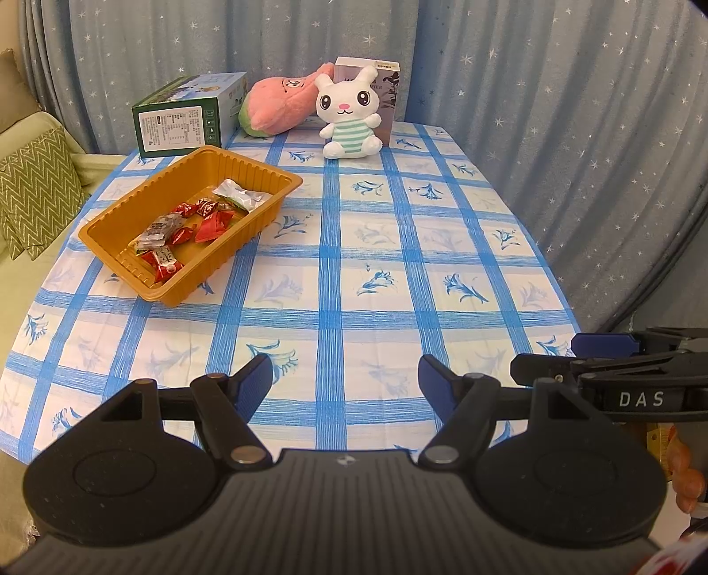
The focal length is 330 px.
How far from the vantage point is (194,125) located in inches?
22.49

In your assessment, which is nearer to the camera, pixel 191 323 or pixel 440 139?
pixel 191 323

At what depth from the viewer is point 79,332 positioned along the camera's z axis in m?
0.316

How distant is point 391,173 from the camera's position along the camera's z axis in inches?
23.93

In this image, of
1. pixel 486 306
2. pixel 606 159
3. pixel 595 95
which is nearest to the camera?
pixel 486 306

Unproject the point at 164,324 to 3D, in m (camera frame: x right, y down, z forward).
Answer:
(-0.214, 0.053, 0.347)

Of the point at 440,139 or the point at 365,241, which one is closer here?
the point at 365,241

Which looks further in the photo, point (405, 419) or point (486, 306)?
point (486, 306)

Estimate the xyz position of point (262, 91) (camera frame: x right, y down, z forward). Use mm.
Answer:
(-183, -413, 623)

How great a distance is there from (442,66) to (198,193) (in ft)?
2.297

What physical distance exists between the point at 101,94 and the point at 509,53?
1443 mm

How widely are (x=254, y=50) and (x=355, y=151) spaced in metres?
0.537

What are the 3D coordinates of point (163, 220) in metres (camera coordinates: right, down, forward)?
(-0.270, -0.089, 0.430)

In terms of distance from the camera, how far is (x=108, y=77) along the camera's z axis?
845 mm

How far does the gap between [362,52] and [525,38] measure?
43.9 centimetres

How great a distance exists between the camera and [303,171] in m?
0.590

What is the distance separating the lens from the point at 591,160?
770mm

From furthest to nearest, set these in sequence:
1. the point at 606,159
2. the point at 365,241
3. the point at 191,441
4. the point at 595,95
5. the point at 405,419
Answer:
the point at 606,159 → the point at 595,95 → the point at 365,241 → the point at 405,419 → the point at 191,441

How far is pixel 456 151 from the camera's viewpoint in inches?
28.78

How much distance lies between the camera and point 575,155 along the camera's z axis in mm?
782

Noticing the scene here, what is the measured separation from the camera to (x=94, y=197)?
0.497 metres

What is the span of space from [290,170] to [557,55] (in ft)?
2.431

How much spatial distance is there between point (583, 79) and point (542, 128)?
0.217 meters
